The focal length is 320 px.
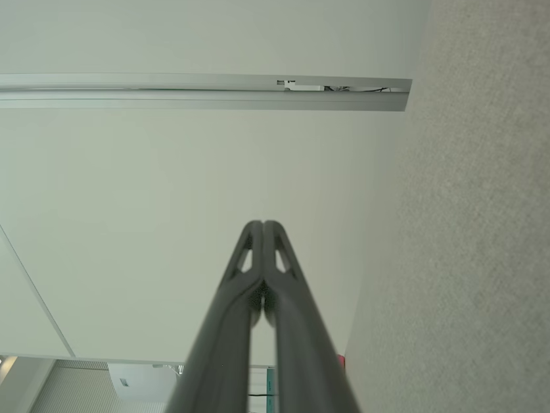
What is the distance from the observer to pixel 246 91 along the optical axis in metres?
0.635

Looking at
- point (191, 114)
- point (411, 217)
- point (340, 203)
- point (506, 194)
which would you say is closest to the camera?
point (506, 194)

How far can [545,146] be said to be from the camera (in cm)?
15.7

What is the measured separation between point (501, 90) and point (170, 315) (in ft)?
3.411

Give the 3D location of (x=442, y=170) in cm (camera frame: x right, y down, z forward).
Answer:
(13.2, -2.8, 25.6)

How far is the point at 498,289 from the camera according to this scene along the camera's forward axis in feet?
0.610

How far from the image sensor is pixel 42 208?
2.566 ft

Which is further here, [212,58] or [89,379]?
[89,379]

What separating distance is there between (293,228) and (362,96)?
0.346 m

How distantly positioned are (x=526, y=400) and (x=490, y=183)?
0.393ft

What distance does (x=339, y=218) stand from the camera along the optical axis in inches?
31.54

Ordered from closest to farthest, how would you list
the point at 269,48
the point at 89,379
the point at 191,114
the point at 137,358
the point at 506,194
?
the point at 506,194 < the point at 269,48 < the point at 191,114 < the point at 137,358 < the point at 89,379

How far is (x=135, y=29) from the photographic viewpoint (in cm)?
56.6

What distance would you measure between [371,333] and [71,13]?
714 mm

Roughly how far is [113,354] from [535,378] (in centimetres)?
129.7

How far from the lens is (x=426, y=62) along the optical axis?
1.003 ft

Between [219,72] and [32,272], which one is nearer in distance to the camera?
[219,72]

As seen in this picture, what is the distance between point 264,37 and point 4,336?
1.295m

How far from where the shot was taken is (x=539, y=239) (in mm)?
158

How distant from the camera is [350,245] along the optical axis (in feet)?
2.794

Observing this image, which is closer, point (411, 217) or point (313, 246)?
point (411, 217)

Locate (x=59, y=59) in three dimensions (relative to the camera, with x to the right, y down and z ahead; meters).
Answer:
(-0.407, -0.278, 0.592)

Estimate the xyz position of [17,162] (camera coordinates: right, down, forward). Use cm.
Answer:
(-59.0, -10.2, 71.1)
